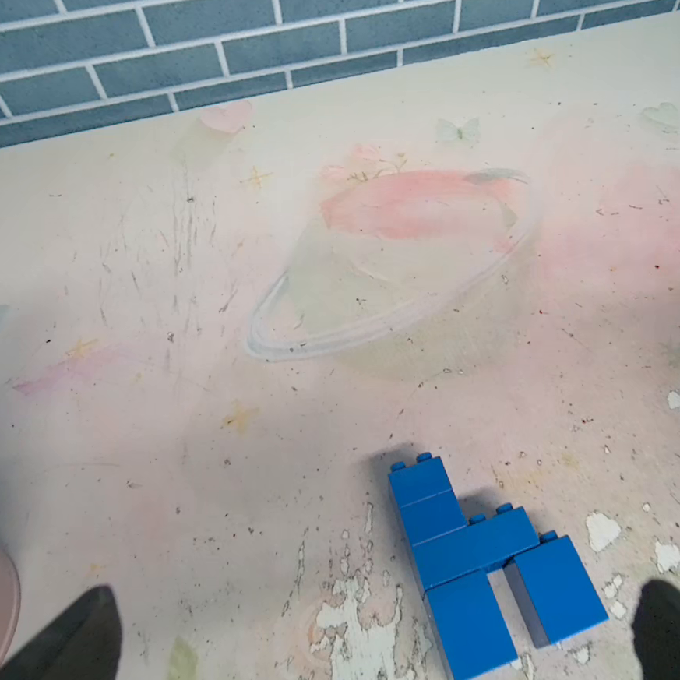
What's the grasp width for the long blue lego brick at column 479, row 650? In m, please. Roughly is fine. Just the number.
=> 0.03
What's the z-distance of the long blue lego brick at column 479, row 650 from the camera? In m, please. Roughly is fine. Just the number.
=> 0.25
